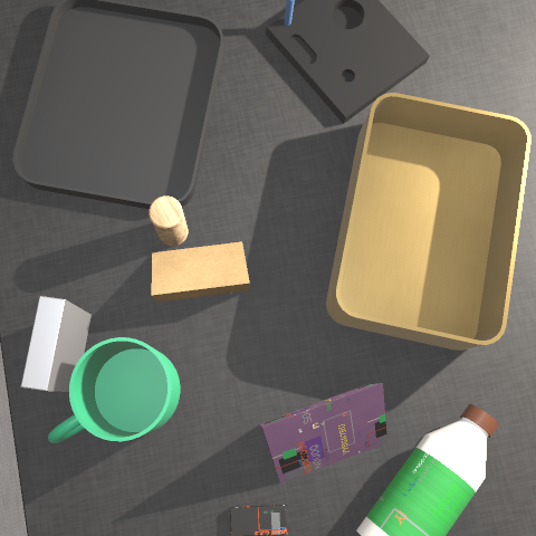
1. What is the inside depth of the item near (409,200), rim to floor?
~57 mm
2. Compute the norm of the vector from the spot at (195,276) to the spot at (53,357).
~152 mm
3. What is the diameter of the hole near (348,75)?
~15 mm
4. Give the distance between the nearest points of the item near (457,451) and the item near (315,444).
~25 mm
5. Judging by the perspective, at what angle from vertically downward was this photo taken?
~12 degrees
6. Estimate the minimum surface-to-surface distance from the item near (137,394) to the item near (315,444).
~79 mm
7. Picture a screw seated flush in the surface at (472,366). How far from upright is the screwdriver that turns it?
~0 degrees
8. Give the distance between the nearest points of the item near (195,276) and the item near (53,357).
~65 mm
